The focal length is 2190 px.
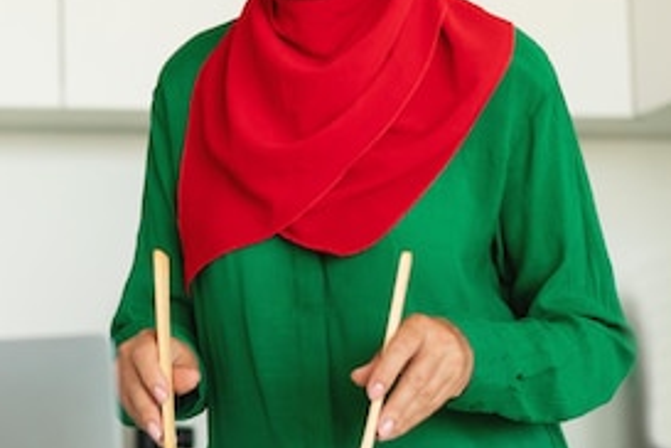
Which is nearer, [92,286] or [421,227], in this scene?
[421,227]

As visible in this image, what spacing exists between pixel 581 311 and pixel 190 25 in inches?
72.1

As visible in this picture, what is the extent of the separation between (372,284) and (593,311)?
23 centimetres

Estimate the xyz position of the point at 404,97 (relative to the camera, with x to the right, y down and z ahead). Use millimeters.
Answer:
(69, -128, 2224)

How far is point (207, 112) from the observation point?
2.33 m

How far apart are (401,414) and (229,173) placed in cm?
50

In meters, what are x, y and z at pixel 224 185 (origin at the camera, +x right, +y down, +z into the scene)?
(-0.11, -0.04, 2.26)

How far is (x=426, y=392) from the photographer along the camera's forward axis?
1856 mm

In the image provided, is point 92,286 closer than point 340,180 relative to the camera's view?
No

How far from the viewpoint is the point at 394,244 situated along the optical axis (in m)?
2.17

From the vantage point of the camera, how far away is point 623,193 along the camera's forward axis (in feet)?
14.2

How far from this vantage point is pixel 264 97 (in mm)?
2315

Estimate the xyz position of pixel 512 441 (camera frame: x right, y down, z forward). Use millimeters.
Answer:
(174, 215, 2181)

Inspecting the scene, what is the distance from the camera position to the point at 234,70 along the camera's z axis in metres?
2.33

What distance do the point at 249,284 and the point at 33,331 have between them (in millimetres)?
1843

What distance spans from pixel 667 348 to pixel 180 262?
2.17m

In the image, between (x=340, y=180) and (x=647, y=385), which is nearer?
(x=340, y=180)

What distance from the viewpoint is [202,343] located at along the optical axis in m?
2.29

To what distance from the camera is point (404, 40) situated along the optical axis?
89.2 inches

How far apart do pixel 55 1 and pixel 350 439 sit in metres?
1.74

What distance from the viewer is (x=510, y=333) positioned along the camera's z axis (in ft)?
6.56
